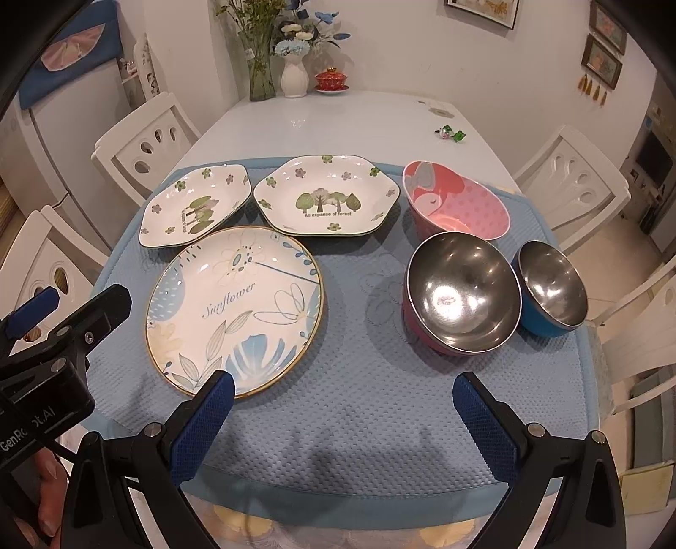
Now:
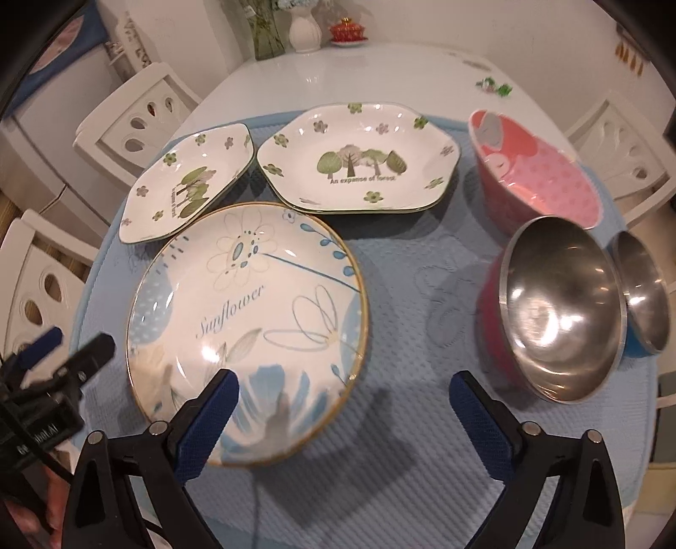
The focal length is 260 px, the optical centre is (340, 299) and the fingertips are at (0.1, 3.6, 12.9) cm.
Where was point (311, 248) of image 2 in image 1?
[289, 258]
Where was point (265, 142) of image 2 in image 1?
[259, 183]
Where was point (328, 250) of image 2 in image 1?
[301, 260]
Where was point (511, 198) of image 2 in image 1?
[427, 224]
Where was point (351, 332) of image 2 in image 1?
[313, 309]
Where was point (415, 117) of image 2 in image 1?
[371, 166]
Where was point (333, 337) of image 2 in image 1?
[302, 315]
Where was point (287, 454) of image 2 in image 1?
[265, 387]
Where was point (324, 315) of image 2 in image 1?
[296, 302]
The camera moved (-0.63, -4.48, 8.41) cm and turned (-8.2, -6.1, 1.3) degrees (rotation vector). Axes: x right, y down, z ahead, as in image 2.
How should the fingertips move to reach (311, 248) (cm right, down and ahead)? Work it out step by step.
Same point in image 1: (289, 258)
Lens distortion: small
Corrected for the turn = (289, 258) rotated by (8.2, 6.1, -1.3) degrees = (315, 221)
Shift in y = 221 − 248 = -27 px
Pixels from centre = 221 − 299 = -78 px
Depth = (focal length × move down − pixels from centre × move ahead) / shift = (260 × (-4.48) − (-78) × 8.41) / (-27) = (-1164.8 − (-655.98)) / (-27) = -508.82 / (-27) = 18.8 cm
Right of the camera ≈ -2.2 cm
Down from the camera ≈ -3.8 cm
Offset = (right, down, depth) − fingertips = (-2.2, -3.8, 18.8) − (0.1, 3.6, 12.9) = (-2.3, -7.4, 5.9) cm
Between the fingers? no
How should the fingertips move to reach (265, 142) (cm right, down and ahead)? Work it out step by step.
Same point in image 1: (259, 183)
Lens distortion: large, but it has little effect on this depth
Corrected for the turn = (259, 183) rotated by (8.2, 6.1, -1.3) degrees = (280, 141)
Shift in x = 280 − 265 = 15 px
Pixels from centre = 280 − 340 = -60 px
Depth = (focal length × move right − pixels from centre × move ahead) / shift = (260 × (-0.63) − (-60) × 8.41) / 15 = (-163.8 − (-504.6)) / 15 = 340.8 / 15 = 22.7 cm
Right of the camera ≈ -7.8 cm
Down from the camera ≈ -16.3 cm
Offset = (right, down, depth) − fingertips = (-7.8, -16.3, 22.7) − (0.1, 3.6, 12.9) = (-7.9, -19.9, 9.8) cm
Between the fingers? no
